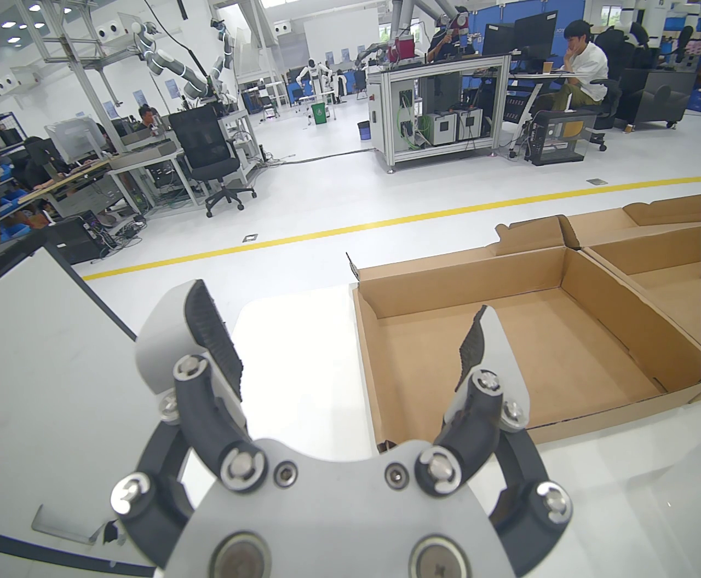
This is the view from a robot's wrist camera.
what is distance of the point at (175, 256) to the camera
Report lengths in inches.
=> 93.7 inches from the camera.
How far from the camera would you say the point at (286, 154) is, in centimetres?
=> Depth: 408.7 centimetres.
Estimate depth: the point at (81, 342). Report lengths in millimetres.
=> Maybe 420 millimetres.
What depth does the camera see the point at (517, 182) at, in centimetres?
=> 228.4 centimetres.
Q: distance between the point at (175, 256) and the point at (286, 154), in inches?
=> The distance is about 102.8 inches.
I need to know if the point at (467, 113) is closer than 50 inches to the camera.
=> nope
